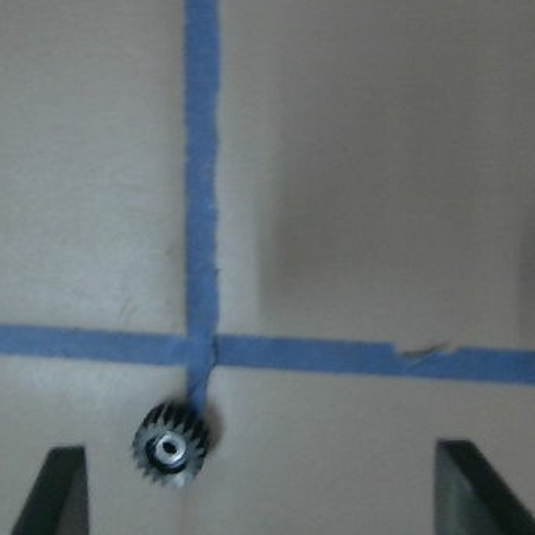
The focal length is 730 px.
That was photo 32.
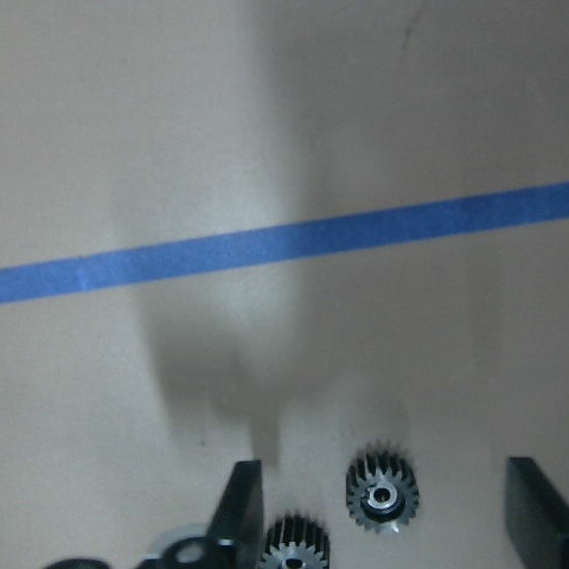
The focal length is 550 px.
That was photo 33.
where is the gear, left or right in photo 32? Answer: Left.
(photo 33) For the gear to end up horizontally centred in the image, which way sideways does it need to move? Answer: Left.
